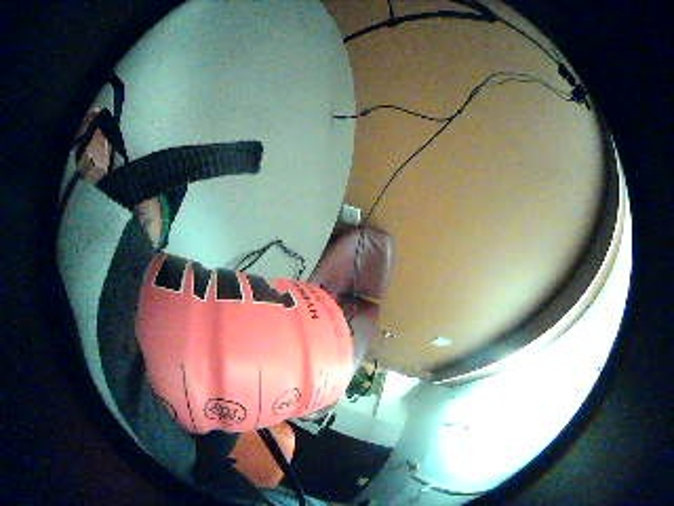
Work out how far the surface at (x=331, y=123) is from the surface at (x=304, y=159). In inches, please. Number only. 5.2
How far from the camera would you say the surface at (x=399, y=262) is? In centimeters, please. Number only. 91.2
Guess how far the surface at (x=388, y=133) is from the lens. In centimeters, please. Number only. 59.5
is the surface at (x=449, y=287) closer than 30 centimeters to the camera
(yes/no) no
